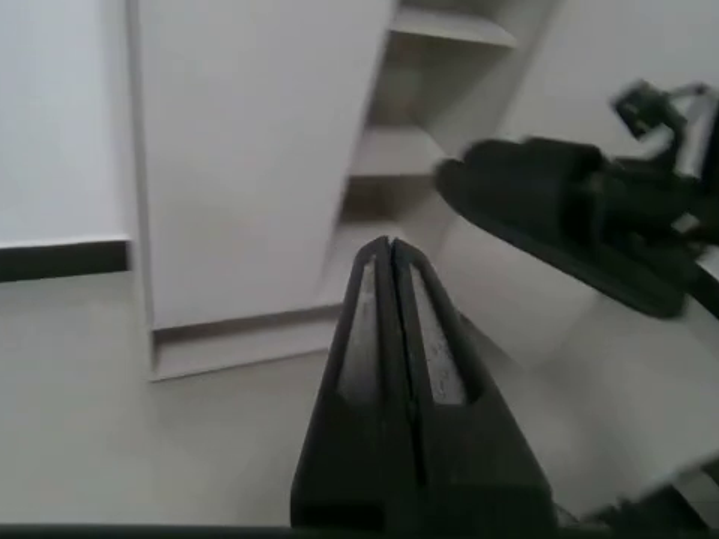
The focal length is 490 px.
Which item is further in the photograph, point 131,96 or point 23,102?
point 23,102

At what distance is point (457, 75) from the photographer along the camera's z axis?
0.69m

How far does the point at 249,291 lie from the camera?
0.67m

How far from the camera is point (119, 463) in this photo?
2.087 feet

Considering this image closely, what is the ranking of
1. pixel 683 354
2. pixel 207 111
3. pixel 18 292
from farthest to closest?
pixel 683 354, pixel 18 292, pixel 207 111

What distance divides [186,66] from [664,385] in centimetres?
110.0

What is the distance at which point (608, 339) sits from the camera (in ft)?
3.51

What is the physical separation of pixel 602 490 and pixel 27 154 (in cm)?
104.6

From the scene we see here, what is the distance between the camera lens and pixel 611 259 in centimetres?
32.1

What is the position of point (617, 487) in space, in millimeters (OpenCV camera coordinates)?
(456, 386, 860)

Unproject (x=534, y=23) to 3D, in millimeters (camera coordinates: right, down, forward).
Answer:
(202, -287, 571)

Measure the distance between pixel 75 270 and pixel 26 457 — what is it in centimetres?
30.2

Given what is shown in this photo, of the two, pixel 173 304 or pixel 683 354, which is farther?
pixel 683 354

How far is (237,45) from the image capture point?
0.42 meters

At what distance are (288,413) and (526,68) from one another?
587 millimetres

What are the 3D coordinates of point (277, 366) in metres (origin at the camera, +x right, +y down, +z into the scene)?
(-0.137, 0.160, 0.802)

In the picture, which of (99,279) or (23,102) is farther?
(99,279)

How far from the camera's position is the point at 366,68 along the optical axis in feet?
1.64

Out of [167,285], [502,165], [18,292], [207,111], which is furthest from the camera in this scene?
[18,292]

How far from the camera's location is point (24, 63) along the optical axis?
1.875 feet

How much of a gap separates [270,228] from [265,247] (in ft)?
0.11

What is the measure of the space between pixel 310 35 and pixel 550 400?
0.78 meters

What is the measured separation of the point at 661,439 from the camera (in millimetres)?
948
